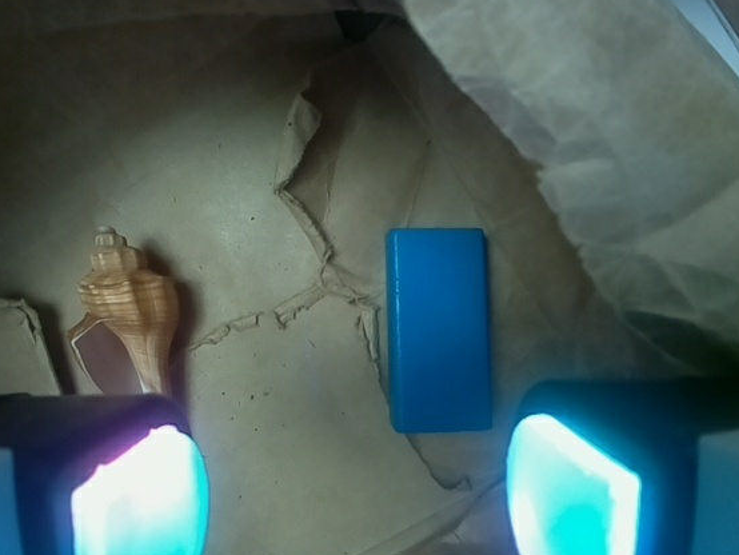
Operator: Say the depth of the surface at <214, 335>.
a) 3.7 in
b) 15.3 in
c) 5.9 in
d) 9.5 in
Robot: c
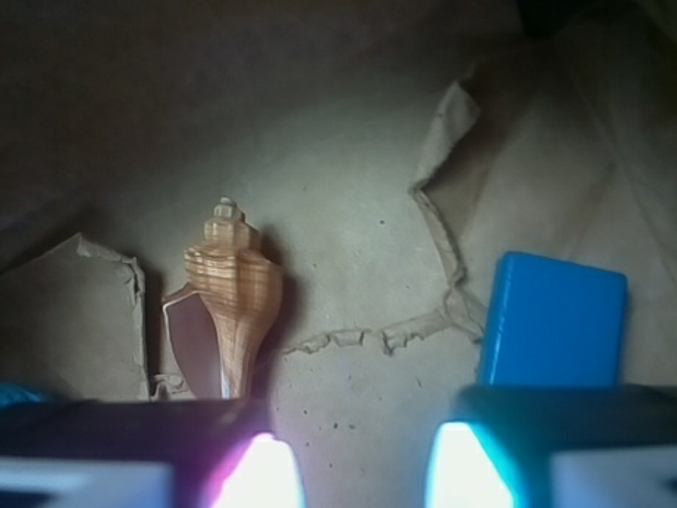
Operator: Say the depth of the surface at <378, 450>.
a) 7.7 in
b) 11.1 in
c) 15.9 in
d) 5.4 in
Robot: d
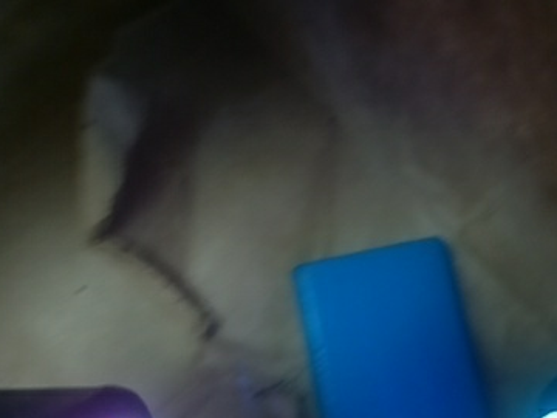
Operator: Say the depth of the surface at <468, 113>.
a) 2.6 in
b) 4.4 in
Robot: b
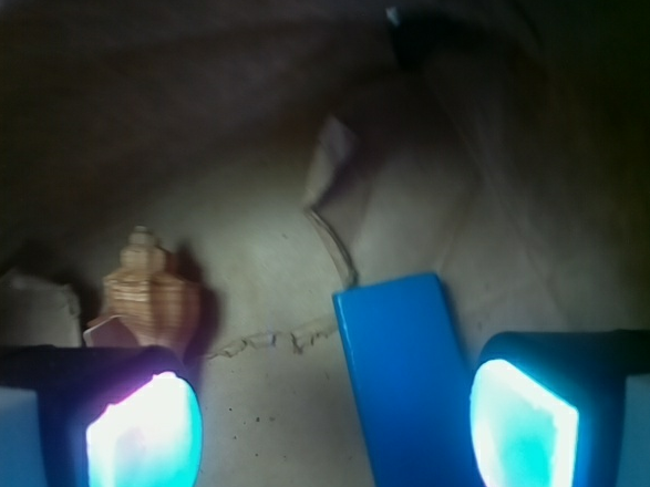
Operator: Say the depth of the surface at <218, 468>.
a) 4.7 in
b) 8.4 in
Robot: a
